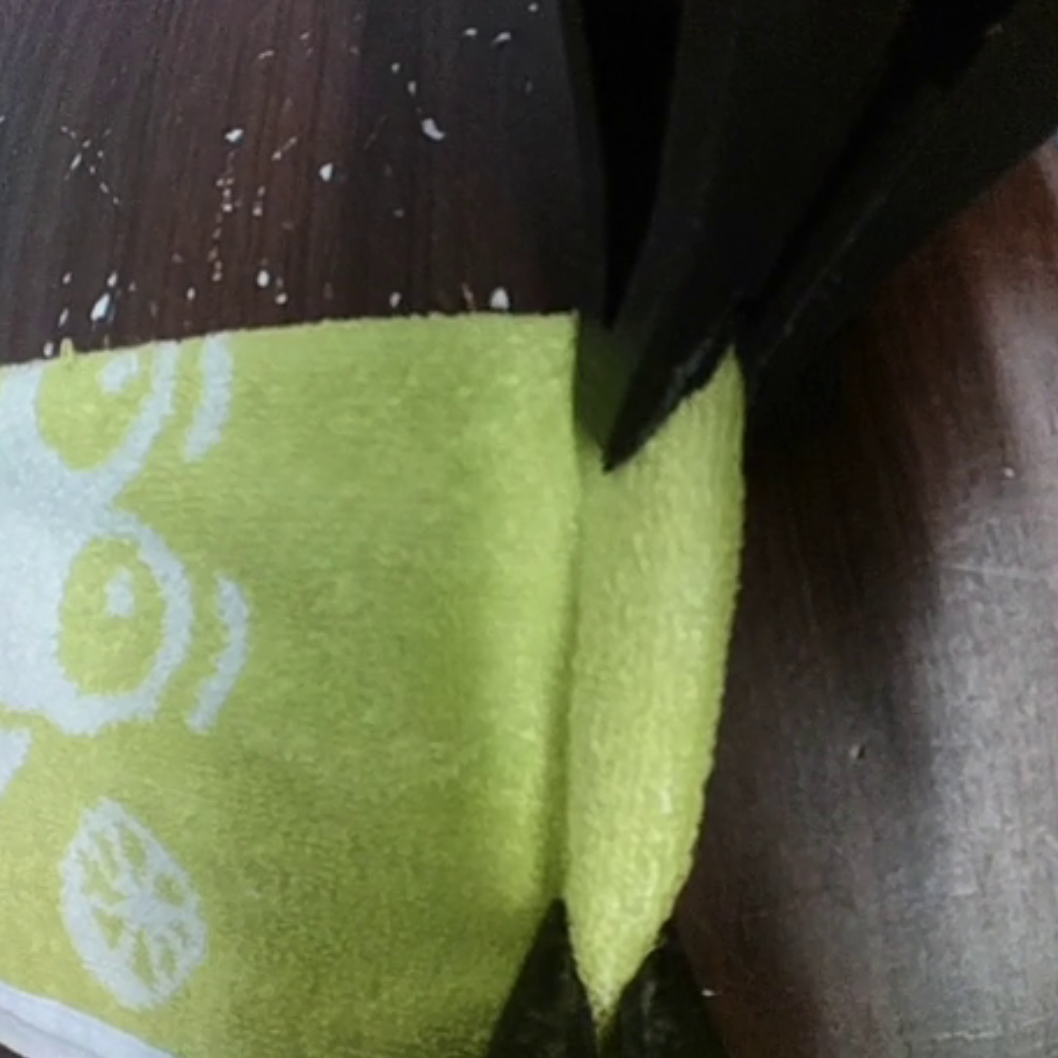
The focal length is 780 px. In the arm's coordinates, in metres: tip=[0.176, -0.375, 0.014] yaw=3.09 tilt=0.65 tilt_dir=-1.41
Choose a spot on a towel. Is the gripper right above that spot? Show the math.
Towel: at (270, 660)
Spot straight below the gripper: (606, 938)
Error right in the image ≈ -0.048 m
Error up in the image ≈ 0.037 m
Image right, in the arm's axes = (cos(yaw), sin(yaw)) = (cos(3.09), sin(3.09)) = (-0.999, 0.052)
Image up, in the arm's axes = (-sin(yaw), cos(yaw)) = (-0.052, -0.999)
Move = error right · image right + error up · image up = -0.048 · (-0.999, 0.052) + 0.037 · (-0.052, -0.999) = (0.046, -0.039) m
Target = tip + move = (0.176, -0.375) + (0.046, -0.039) = (0.222, -0.414) m
Distance to move = √(0.046² + (-0.039)²) = 0.060 m
Lined up (within 0.02 m)? 0.060 ≥ 0.02, so no
